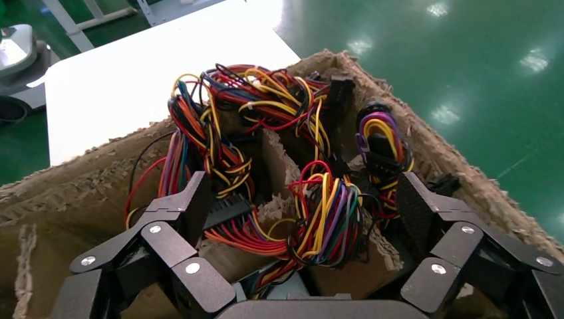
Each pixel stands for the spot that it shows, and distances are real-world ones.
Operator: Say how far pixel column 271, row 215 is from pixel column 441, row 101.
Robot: Roughly 1.44 m.
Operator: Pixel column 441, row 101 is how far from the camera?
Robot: Roughly 1.38 m.
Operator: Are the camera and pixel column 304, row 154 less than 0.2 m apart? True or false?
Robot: False.
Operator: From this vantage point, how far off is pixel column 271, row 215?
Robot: Roughly 0.21 m.
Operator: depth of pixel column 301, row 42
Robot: Roughly 1.74 m.
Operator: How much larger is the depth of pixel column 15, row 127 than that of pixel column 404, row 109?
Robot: Roughly 1.34 m.
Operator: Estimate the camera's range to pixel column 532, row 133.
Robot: Roughly 1.21 m.
